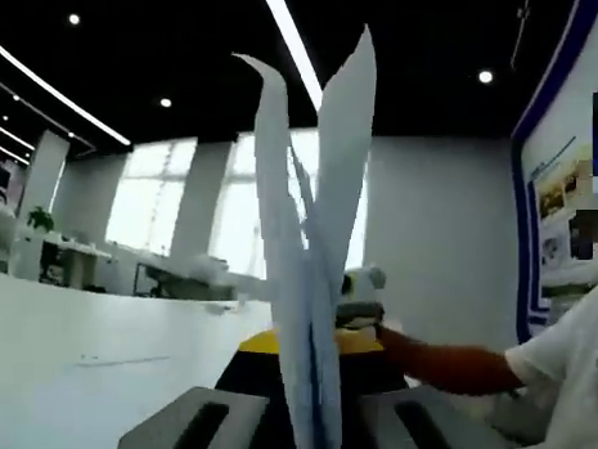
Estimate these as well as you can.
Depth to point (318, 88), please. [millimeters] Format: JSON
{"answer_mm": 2075}
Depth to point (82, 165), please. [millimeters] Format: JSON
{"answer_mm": 4680}
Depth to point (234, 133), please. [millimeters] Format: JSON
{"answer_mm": 3369}
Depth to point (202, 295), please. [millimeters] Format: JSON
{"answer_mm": 2457}
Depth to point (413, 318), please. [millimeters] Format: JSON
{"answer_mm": 2219}
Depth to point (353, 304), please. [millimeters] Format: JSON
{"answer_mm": 311}
